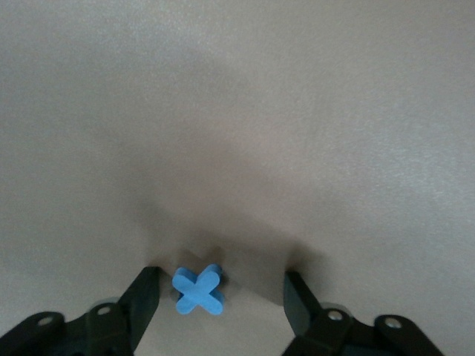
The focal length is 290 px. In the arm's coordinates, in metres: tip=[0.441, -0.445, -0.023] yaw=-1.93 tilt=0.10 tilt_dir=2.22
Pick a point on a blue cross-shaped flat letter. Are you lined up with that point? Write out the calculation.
Blue cross-shaped flat letter: at (198, 288)
Going straight down, the gripper lands at: (221, 289)
Gap right in the picture ≈ -0.008 m
Gap up in the picture ≈ 0.014 m
Picture right, in the arm's axes = (cos(yaw), sin(yaw)) = (cos(-1.93), sin(-1.93)) = (-0.352, -0.936)
Picture up, in the arm's axes = (-sin(yaw), cos(yaw)) = (0.936, -0.352)
Move = gap right × picture right + gap up × picture up = -0.008 × (-0.352, -0.936) + 0.014 × (0.936, -0.352) = (0.016, 0.003) m
New position = tip + move = (0.441, -0.445) + (0.016, 0.003) = (0.457, -0.442) m
Length of the move = √(0.016² + 0.003²) = 0.016 m
Lined up (within 0.02 m)? 0.016 < 0.02, so yes
